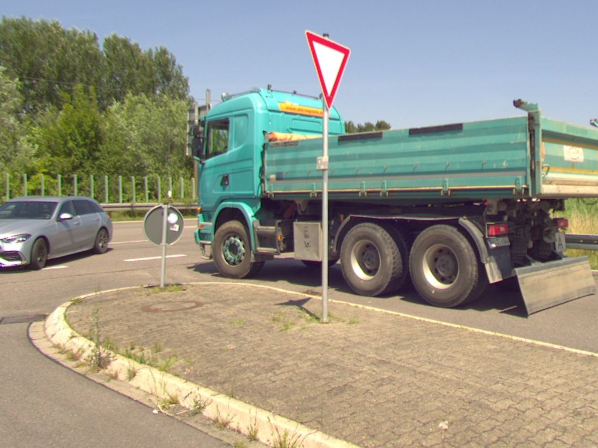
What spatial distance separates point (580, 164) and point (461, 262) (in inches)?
81.6

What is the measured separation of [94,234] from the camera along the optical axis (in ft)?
50.9

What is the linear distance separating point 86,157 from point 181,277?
2003cm

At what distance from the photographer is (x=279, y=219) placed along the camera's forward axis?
11.3 metres

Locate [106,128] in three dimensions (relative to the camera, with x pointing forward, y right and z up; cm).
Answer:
(3406, -1039, 515)

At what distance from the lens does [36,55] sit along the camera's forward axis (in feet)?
210

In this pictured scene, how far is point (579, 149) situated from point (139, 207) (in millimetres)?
23697

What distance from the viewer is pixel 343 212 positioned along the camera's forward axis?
1010 cm

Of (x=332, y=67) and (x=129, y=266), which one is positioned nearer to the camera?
(x=332, y=67)

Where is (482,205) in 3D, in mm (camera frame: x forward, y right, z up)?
(8823, 2785, 269)

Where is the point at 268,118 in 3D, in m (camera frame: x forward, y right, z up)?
(10.73, -0.52, 1.84)

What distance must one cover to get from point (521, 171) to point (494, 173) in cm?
37

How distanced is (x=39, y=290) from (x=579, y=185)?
840cm

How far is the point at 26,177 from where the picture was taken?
93.3ft

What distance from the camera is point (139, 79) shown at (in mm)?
73803

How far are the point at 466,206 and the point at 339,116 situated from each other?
15.8ft

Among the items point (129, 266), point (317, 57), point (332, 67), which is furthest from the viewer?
point (129, 266)

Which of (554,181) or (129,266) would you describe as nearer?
(554,181)

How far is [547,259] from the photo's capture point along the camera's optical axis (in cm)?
857

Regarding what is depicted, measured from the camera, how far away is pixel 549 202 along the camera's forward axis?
8.31 metres

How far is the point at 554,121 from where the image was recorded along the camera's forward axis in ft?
22.8

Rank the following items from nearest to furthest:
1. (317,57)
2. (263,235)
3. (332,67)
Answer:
(317,57), (332,67), (263,235)
